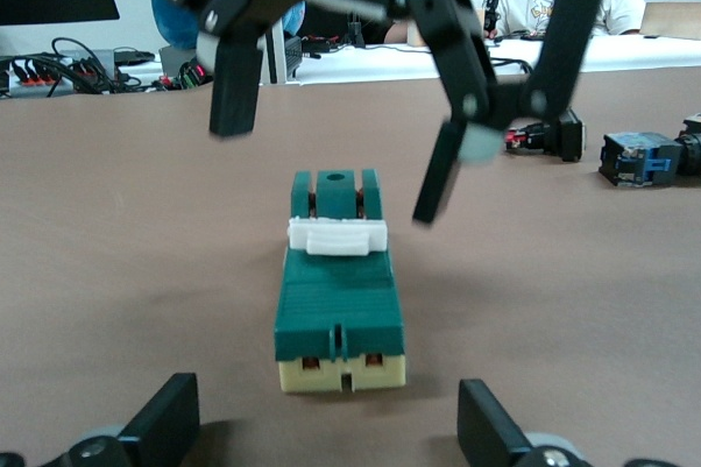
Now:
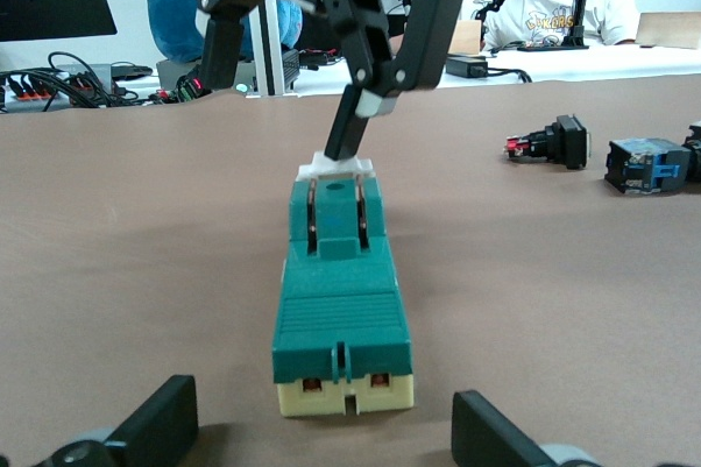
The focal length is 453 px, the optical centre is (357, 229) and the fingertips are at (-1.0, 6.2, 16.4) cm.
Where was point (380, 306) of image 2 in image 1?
[375, 292]
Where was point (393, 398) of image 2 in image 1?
[386, 377]
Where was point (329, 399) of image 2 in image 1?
[327, 376]
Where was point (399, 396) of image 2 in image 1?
[392, 375]
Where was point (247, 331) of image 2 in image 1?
[250, 314]
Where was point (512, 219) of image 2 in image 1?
[506, 210]
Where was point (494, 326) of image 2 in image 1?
[483, 312]
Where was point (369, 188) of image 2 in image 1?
[368, 178]
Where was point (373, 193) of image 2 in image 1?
[371, 184]
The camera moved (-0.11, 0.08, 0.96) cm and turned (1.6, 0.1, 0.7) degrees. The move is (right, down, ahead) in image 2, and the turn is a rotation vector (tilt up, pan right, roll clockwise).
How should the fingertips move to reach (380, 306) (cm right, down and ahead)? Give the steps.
In image 1: (375, 292)
Lens distortion: small
Without the rotation = (375, 292) rotated by (-1.6, -0.1, -0.7) degrees = (375, 305)
Shift in x = 375 − 380 = -5 px, too small to triangulate
Estimated depth ≈ 15.1 cm
Right of the camera = (x − centre x) × depth / focal length = (380 − 357) × 15.1 / 453 = 0.8 cm
Down from the camera = (y − centre y) × depth / focal length = (306 − 229) × 15.1 / 453 = 2.6 cm
Offset = (right, down, depth) − fingertips = (0.8, 2.6, 15.1) − (-1.0, 6.2, 16.4) = (1.8, -3.6, -1.3) cm
Between the fingers? no
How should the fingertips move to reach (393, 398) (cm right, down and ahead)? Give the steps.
In image 1: (386, 377)
Lens distortion: small
Without the rotation = (386, 377) rotated by (-1.6, -0.1, -0.7) degrees = (387, 391)
Shift in y = 391 − 398 = -7 px, too small to triangulate
Estimated depth ≈ 14.5 cm
Right of the camera = (x − centre x) × depth / focal length = (393 − 357) × 14.5 / 453 = 1.2 cm
Down from the camera = (y − centre y) × depth / focal length = (398 − 229) × 14.5 / 453 = 5.4 cm
Offset = (right, down, depth) − fingertips = (1.2, 5.4, 14.5) − (-1.0, 6.2, 16.4) = (2.2, -0.8, -1.9) cm
Between the fingers? maybe
